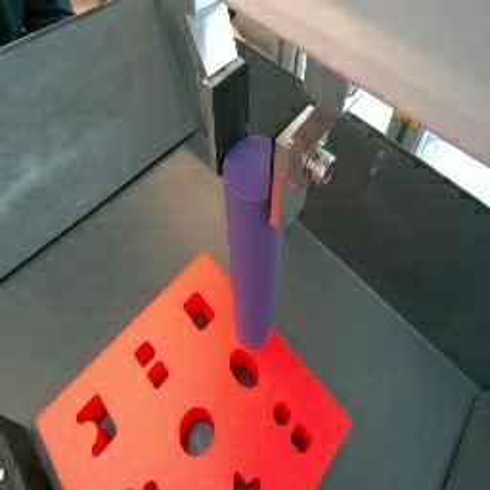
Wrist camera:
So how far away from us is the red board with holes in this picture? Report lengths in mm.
The red board with holes sits about 311 mm away.

